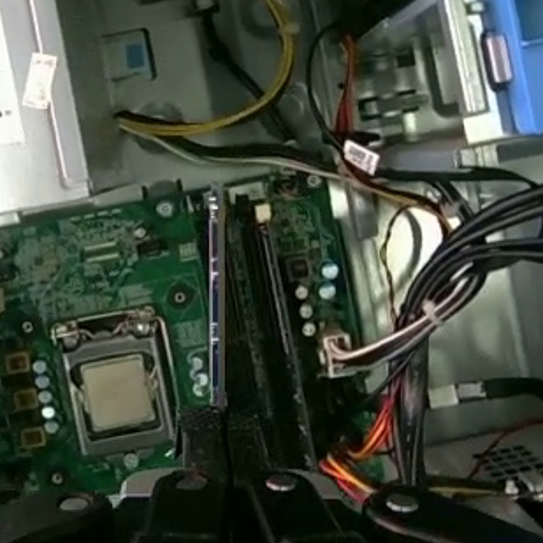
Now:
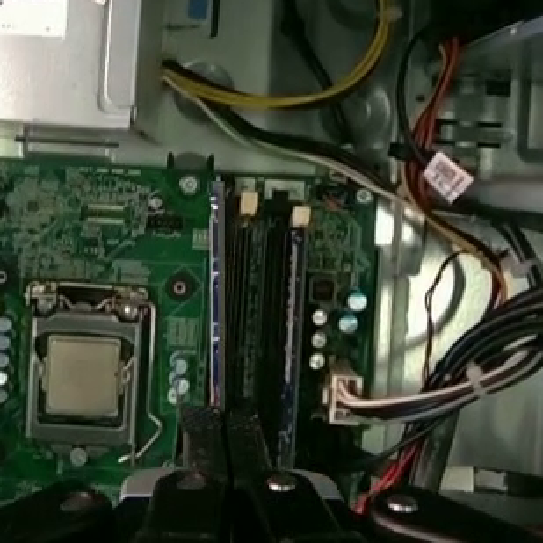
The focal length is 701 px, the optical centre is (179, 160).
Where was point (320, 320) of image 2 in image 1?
[303, 294]
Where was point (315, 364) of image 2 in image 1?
[308, 332]
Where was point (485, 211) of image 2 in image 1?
[402, 176]
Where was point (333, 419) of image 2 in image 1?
[333, 374]
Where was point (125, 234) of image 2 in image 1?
[122, 264]
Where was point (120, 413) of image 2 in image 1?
[157, 416]
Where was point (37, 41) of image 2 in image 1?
[4, 148]
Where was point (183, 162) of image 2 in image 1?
[156, 191]
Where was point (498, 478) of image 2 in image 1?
[476, 388]
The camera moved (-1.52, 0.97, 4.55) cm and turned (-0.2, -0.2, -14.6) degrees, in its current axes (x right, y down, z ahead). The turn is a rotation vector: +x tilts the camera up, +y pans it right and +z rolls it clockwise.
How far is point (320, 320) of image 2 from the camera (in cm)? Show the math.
Same point in image 1: (303, 294)
Lens distortion: small
Corrected for the turn = (303, 294) rotated by (0.2, 0.2, 14.6) degrees = (268, 319)
Shift in x = 268 - 320 = -52 px
Pixels from centre = 268 - 179 = 89 px
Depth = (focal length × move right - pixels from centre × move ahead) / shift = (701 × (-1.52) - 89 × 4.55) / (-52) = (-1065.52 - 404.95) / (-52) = -1470.47 / (-52) = 28.3 cm
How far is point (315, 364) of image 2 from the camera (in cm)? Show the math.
Same point in image 1: (308, 332)
Lens distortion: small
Corrected for the turn = (308, 332) rotated by (0.2, 0.2, 14.6) degrees = (263, 357)
Shift in x = 263 - 315 = -52 px
Pixels from centre = 263 - 179 = 84 px
Depth = (focal length × move right - pixels from centre × move ahead) / shift = (701 × (-1.52) - 84 × 4.55) / (-52) = (-1065.52 - 382.2) / (-52) = -1447.72 / (-52) = 27.8 cm
